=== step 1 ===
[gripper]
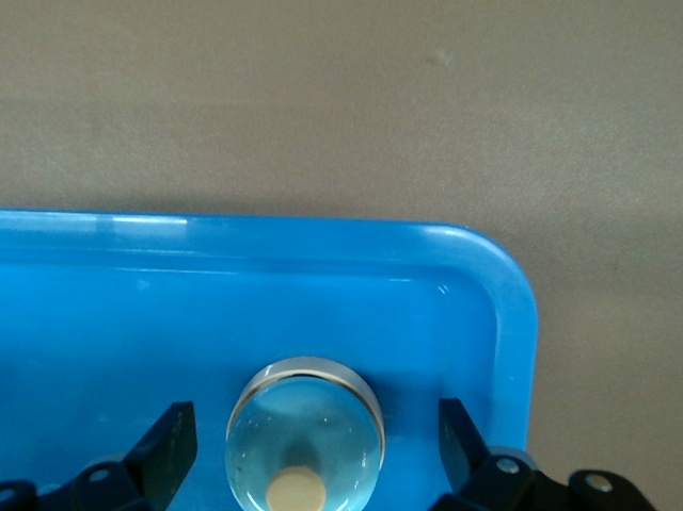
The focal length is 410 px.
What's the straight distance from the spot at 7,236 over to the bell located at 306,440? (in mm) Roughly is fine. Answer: 123 mm
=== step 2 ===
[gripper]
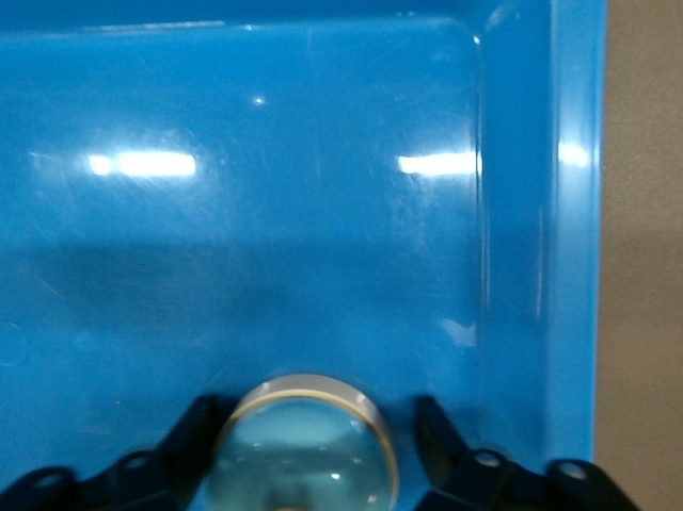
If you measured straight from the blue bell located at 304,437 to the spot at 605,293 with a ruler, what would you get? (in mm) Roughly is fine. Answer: 111 mm
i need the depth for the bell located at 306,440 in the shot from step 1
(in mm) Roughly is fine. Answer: 139 mm
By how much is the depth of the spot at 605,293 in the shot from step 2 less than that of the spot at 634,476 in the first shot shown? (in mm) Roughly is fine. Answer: 35 mm
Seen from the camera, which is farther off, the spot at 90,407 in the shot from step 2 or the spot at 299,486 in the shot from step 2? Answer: The spot at 90,407 in the shot from step 2
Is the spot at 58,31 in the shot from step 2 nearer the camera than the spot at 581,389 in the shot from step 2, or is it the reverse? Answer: The spot at 581,389 in the shot from step 2
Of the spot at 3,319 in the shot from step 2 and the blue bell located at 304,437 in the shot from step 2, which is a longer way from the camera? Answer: The spot at 3,319 in the shot from step 2
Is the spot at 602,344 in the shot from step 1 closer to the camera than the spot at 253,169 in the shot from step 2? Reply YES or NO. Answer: NO
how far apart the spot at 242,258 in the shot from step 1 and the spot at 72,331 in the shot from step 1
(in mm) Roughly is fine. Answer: 91 mm
